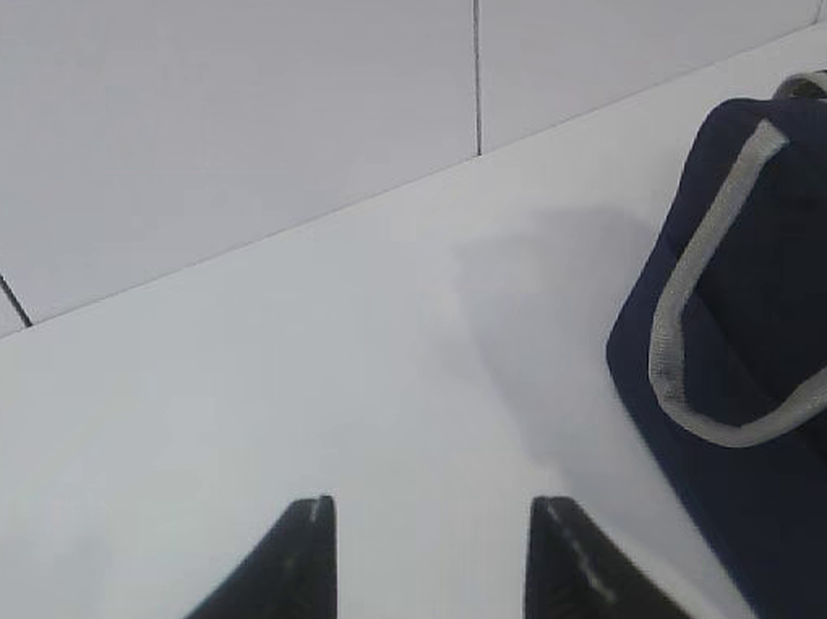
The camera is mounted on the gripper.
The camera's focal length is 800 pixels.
The horizontal offset in the image from the tool tip to the bag at [771, 345] is 155 mm right.
